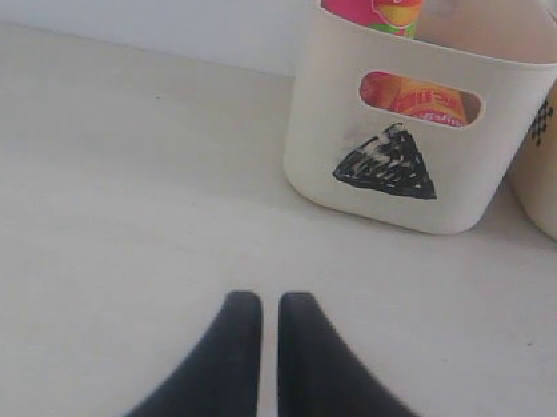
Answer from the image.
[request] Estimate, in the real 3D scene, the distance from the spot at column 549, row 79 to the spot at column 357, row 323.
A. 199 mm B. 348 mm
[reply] A. 199 mm
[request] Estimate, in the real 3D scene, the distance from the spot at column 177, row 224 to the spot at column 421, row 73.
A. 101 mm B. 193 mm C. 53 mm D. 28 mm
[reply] B. 193 mm
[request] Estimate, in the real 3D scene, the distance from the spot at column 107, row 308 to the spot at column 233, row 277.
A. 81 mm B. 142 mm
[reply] A. 81 mm
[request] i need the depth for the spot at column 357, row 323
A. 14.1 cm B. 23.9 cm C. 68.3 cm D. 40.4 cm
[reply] D. 40.4 cm
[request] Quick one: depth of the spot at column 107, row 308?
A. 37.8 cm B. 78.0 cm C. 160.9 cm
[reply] A. 37.8 cm
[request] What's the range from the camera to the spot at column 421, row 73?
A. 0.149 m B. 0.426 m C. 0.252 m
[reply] B. 0.426 m
